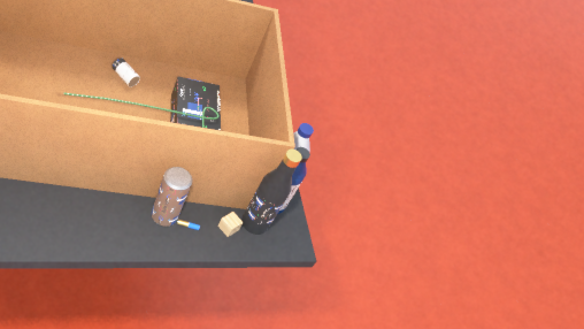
Order the point at [74, 324] and the block at [230, 223] by distance to the camera: which is closest? the block at [230, 223]
Order the bottle at [270, 194] and the battery at [125, 71] by distance to the camera: which is closest? the bottle
Order the can at [171, 196] and the point at [121, 107] by distance to the camera: which is closest? the can at [171, 196]
How far off is the point at [301, 214] from whoever took this picture? (in m) around 1.37 m
Is the point at [95, 104] less than 0.63 m from the camera? Return a boolean. false
What's the depth to the point at [196, 71]? (in m) around 1.52 m
